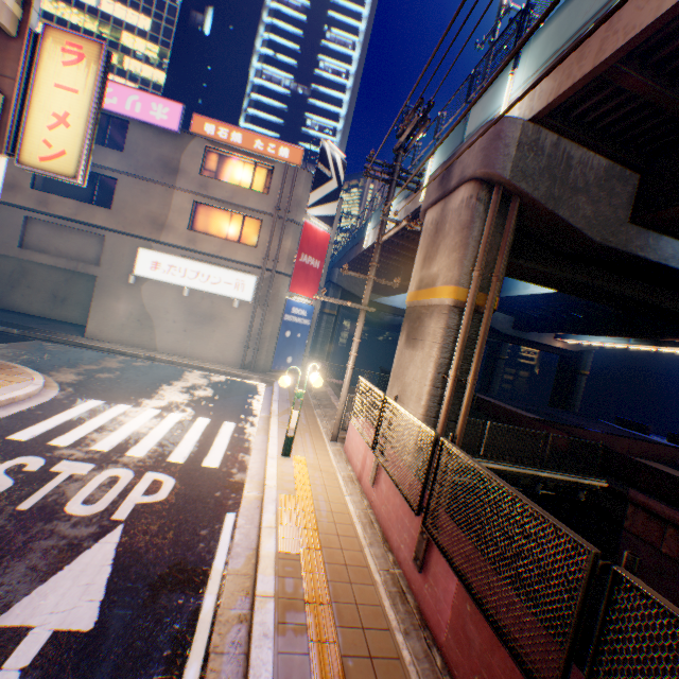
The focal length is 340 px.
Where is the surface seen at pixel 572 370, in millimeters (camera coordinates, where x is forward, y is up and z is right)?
(40625, -3745, 27866)

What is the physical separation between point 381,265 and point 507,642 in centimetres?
2615

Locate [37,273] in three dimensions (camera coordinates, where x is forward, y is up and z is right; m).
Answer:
(21.09, 4.12, -18.75)

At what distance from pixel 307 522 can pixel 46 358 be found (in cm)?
1307

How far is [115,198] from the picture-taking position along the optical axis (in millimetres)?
17578

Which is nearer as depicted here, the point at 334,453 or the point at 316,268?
the point at 334,453

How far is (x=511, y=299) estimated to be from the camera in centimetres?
2242

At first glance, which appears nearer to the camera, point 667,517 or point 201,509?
point 201,509

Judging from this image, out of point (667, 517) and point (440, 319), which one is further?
point (667, 517)

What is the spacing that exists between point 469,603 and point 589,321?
1250 inches

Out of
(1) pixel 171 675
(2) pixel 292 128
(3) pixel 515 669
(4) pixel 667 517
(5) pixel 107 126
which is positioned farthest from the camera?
(2) pixel 292 128

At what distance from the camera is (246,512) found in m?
6.02

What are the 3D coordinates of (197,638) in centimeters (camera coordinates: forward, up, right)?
(362, -319, -151)

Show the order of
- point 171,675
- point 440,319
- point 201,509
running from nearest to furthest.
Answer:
point 171,675 < point 201,509 < point 440,319

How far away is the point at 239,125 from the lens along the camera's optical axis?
146 ft

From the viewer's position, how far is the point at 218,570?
4602 mm

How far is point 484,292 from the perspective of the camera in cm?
888

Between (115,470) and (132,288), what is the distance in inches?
565

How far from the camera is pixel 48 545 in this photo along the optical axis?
14.3 ft

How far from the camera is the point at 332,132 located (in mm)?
46469

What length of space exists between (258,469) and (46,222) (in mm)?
18575

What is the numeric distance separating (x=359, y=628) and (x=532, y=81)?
1169 centimetres

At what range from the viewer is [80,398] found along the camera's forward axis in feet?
31.7
